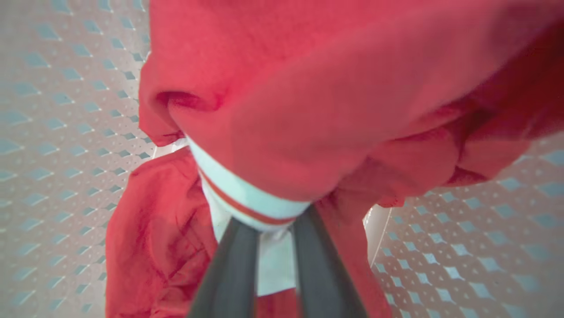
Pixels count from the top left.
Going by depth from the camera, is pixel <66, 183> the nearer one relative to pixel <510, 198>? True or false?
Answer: false
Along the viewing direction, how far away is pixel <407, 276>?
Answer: About 12.6 cm.
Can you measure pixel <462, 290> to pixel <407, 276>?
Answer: Roughly 3.4 cm in a straight line.
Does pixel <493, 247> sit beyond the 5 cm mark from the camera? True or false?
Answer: true
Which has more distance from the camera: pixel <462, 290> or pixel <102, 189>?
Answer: Pixel <102, 189> sits farther back.
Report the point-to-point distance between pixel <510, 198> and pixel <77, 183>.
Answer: Around 22.6 cm, point to point.
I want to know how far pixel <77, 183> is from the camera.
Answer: Its depth is about 12.6 cm.
